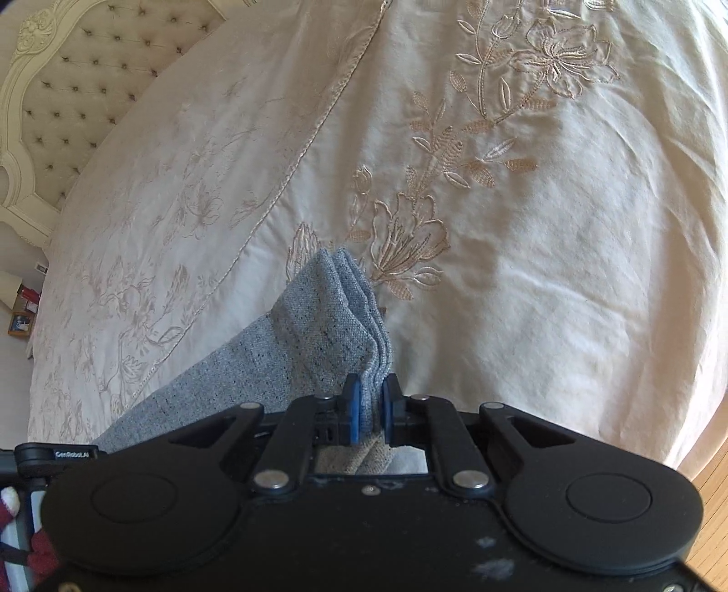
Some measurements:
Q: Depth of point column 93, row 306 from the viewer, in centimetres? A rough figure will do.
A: 49 centimetres
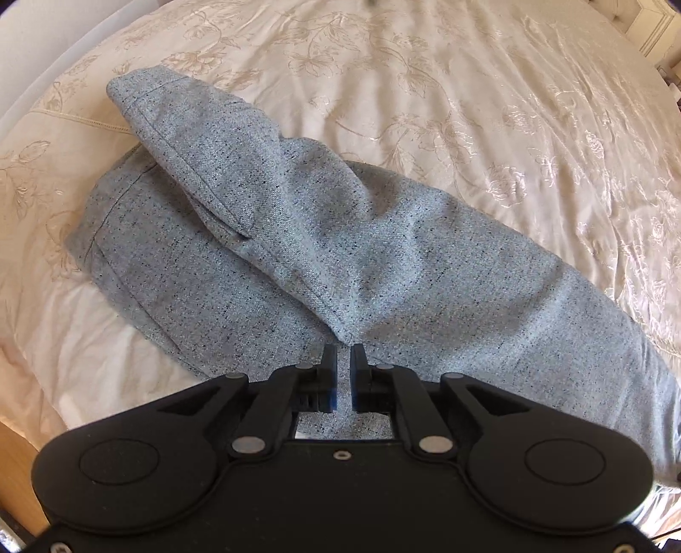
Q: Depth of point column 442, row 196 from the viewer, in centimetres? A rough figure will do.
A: 27 centimetres
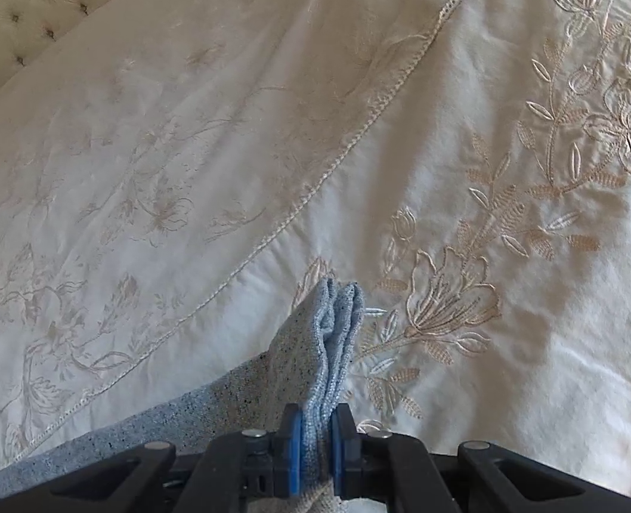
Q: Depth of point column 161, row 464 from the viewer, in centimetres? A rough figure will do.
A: 8 centimetres
